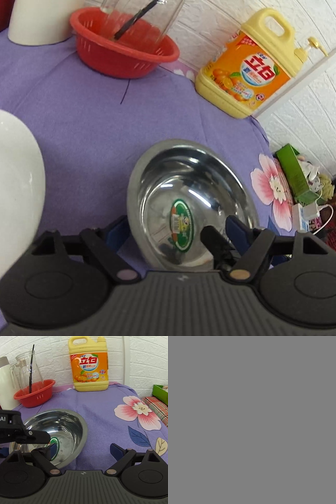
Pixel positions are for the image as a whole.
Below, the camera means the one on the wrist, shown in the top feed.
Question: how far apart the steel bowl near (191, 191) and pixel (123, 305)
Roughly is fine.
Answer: around 6 inches

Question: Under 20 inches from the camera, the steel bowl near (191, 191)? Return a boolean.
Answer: true

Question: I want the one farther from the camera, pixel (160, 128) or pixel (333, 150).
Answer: pixel (333, 150)

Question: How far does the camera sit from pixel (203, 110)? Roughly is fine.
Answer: around 13 inches

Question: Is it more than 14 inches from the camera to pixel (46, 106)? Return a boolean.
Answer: false

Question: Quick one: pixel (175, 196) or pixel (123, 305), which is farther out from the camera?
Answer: pixel (175, 196)

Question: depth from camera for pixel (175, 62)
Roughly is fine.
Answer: around 15 inches

